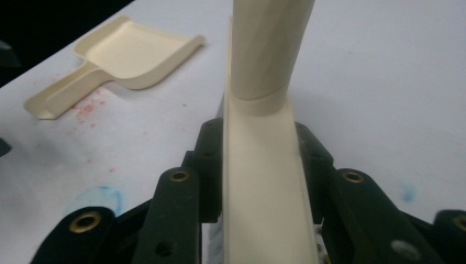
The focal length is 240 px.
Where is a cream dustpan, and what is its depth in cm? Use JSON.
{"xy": [132, 52], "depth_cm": 31.0}
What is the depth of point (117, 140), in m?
0.22
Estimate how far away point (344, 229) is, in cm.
6.1
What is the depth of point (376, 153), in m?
0.15
